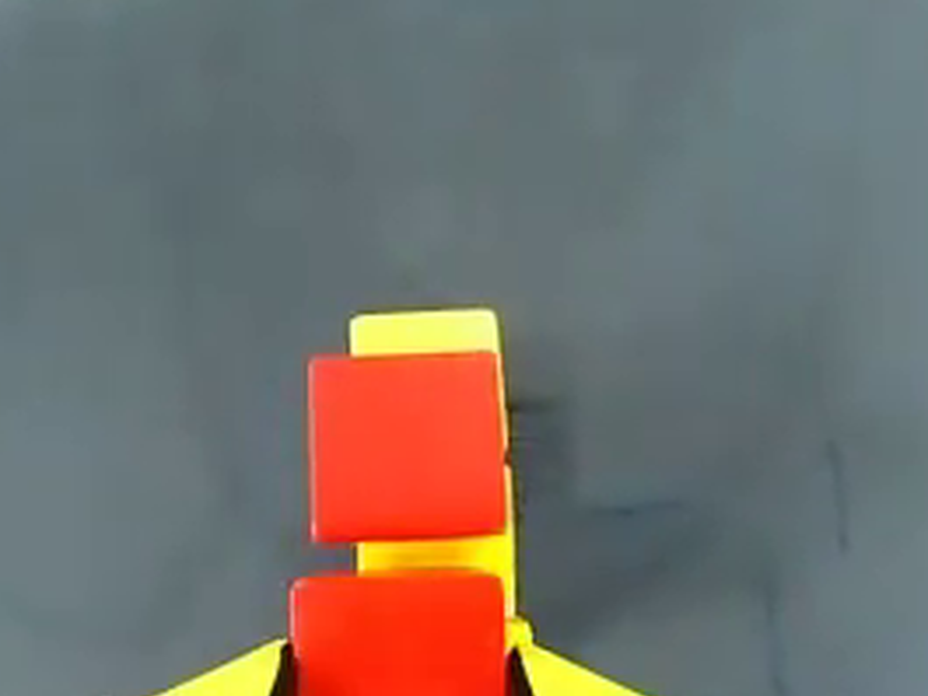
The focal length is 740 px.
Question: is the placed red cube thinner than 2 cm across
Write 1 for yes and 0 for no.
Answer: 0

Question: What depth does the camera see the placed red cube at?
Answer: 11.4 cm

